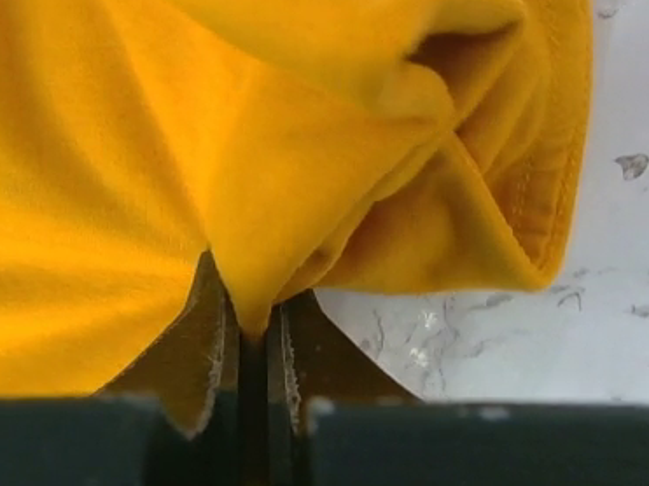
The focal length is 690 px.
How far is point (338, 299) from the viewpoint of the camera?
0.506ft

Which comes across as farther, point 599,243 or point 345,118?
point 599,243

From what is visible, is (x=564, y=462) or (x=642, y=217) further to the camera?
(x=642, y=217)

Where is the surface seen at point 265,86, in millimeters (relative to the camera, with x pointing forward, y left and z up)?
(113, 10, 26)

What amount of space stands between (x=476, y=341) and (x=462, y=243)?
0.093ft

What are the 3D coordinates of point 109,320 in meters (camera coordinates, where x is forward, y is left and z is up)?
(0.153, 0.049, -0.018)

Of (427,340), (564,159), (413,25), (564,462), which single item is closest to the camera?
(564,462)

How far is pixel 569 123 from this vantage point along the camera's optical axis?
0.402 feet

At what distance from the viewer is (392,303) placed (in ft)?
0.50

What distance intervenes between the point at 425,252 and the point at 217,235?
0.04 m

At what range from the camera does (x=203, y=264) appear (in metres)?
0.13

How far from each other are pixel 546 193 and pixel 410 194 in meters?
0.03

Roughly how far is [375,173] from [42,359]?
9.7cm

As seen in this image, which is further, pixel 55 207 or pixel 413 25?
pixel 55 207

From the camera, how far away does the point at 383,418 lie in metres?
0.04

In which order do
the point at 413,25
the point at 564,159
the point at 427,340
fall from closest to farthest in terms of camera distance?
the point at 413,25, the point at 564,159, the point at 427,340

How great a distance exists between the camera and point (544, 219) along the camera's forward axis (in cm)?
13.0

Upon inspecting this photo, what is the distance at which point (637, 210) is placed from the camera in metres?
0.13

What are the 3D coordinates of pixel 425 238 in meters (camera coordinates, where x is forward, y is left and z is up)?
(0.130, -0.019, 0.001)

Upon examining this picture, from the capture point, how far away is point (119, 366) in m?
0.16

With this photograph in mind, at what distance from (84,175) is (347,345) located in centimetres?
7.1

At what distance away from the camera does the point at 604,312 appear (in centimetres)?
14.0
